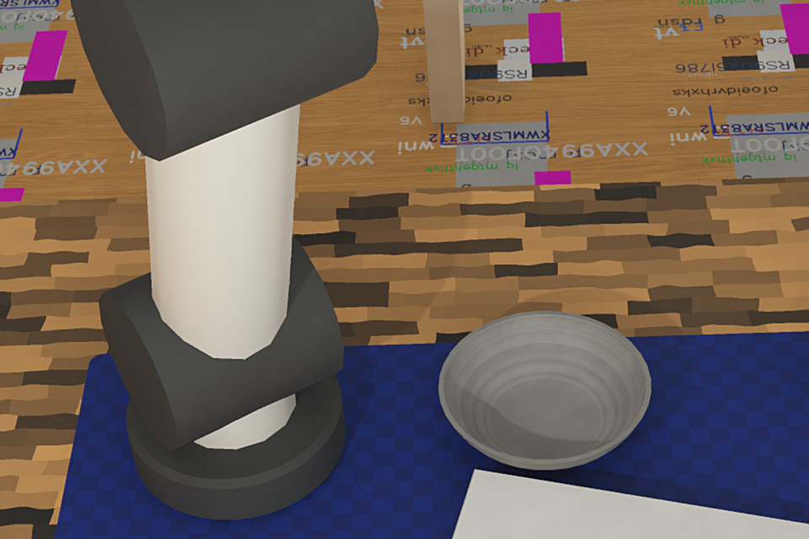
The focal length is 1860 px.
The true width of the bowl is 12.5 centimetres.
Relative to the camera, the bowl sits at a depth of 113.6 centimetres.
